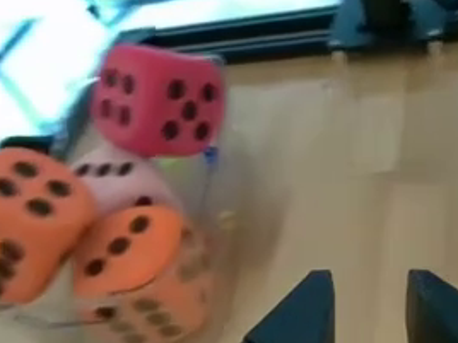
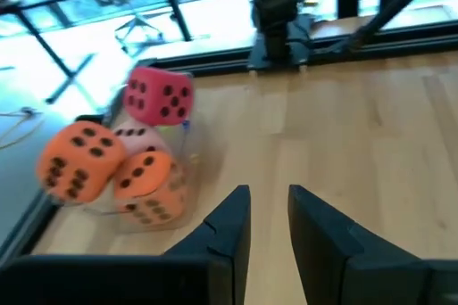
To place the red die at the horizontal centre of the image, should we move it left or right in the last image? right
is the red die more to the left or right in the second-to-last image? left
